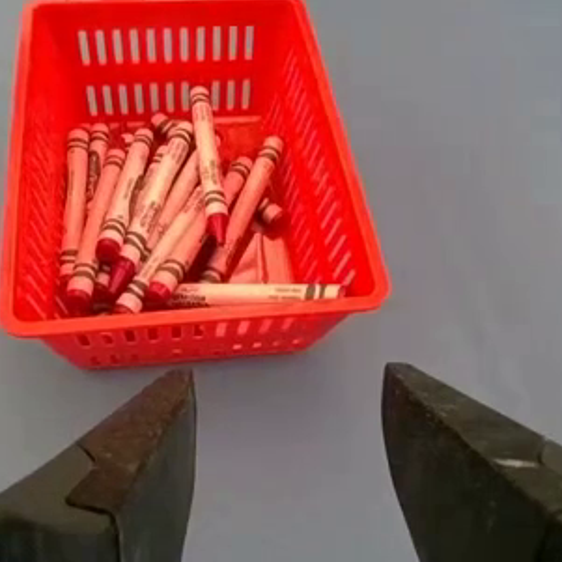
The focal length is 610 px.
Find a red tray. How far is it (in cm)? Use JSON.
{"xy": [193, 312], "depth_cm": 17.5}
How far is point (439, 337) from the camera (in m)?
0.24
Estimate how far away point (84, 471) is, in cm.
6.8
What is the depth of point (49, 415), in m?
0.21
